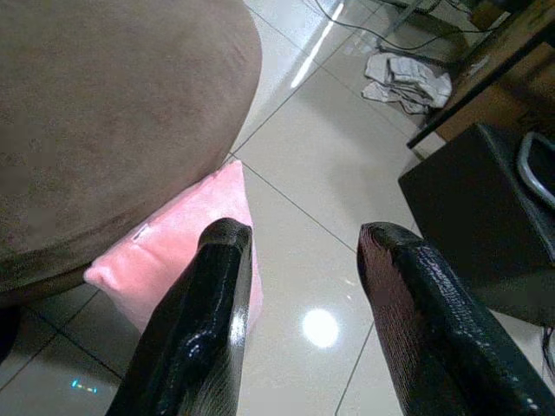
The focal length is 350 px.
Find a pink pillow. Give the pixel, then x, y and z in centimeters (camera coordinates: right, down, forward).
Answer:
(187, 233), at (-12.2, 3.9, 48.8)

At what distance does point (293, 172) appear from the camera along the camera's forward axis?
1.015m

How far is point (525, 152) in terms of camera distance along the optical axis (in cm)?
86.1

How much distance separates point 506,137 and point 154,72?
88.0cm

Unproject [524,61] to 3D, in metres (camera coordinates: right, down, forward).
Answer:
(0.737, -0.429, 1.045)

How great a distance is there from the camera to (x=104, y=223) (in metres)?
0.426

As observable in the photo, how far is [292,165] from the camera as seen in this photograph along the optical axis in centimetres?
102.4

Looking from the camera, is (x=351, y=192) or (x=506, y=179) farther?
(x=351, y=192)

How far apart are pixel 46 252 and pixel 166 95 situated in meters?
0.239

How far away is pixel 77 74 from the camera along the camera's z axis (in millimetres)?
415

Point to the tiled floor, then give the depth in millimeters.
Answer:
[330,191], 1037 millimeters

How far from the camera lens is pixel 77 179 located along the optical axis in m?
0.390

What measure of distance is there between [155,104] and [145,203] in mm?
129

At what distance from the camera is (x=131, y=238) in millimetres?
444

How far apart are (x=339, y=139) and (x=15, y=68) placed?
904 millimetres

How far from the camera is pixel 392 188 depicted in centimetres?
113.9

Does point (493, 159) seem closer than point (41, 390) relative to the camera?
No

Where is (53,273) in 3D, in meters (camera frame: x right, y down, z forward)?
(-0.283, 0.086, 0.450)

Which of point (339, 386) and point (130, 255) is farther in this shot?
point (339, 386)
